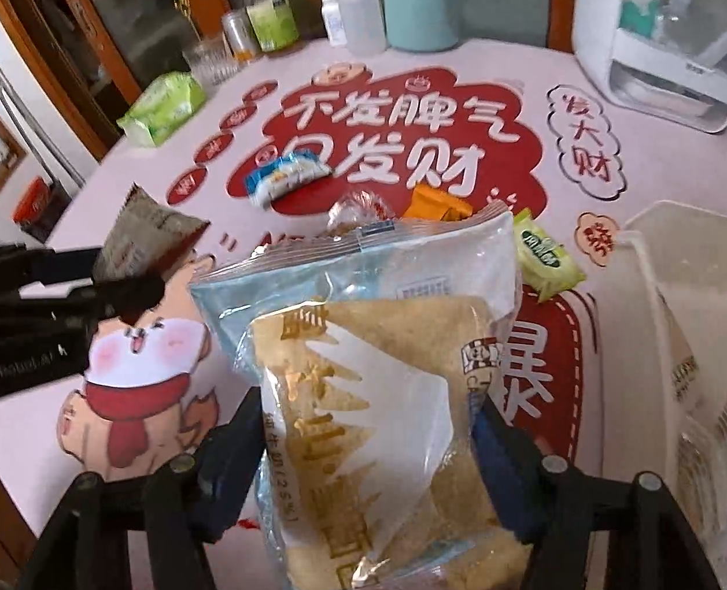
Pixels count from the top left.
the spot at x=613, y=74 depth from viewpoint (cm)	29
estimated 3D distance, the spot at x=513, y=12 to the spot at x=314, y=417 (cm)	65
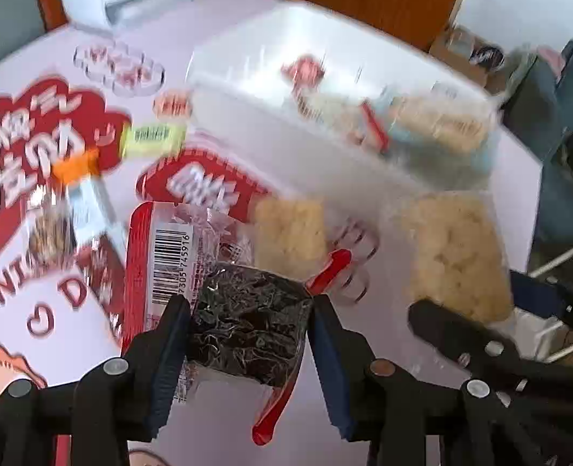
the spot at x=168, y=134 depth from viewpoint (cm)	32
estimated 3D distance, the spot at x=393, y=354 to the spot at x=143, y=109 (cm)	38
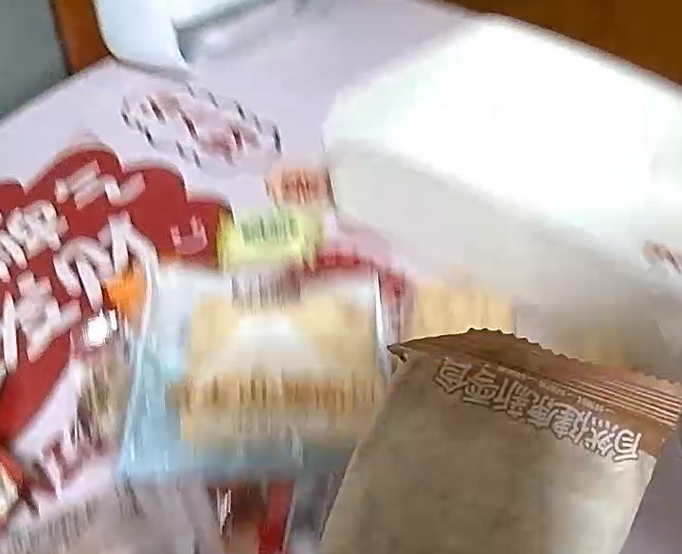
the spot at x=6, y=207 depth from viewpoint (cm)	47
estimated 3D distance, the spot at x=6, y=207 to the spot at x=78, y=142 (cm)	10
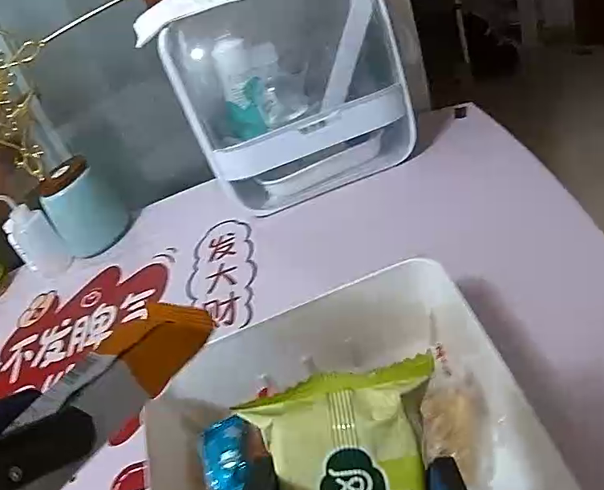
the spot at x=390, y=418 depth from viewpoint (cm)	10
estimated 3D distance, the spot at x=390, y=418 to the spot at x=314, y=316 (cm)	26
